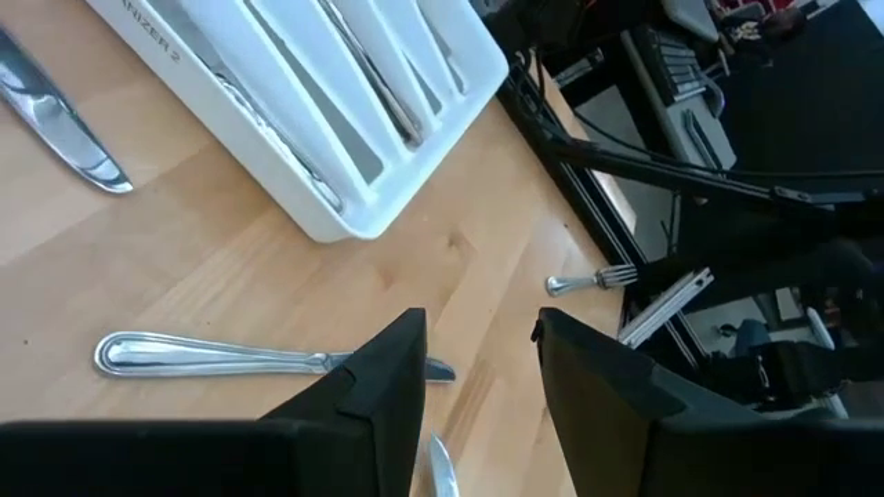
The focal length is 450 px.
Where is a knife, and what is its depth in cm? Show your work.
Pixel: (29, 90)
Endpoints: (38, 133), (68, 105)
Size in pixels = sqrt((68 - 38)^2 + (133 - 105)^2) = 41 px
Physical size ≈ 1.9 cm
Distance = focal length * physical size / size in pixels = 450 * 1.9 / 41 = 20.9 cm
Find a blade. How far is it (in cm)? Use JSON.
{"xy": [439, 461], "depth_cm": 29.3}
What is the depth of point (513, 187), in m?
0.478
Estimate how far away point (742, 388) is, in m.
0.623
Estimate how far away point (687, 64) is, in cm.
94.5
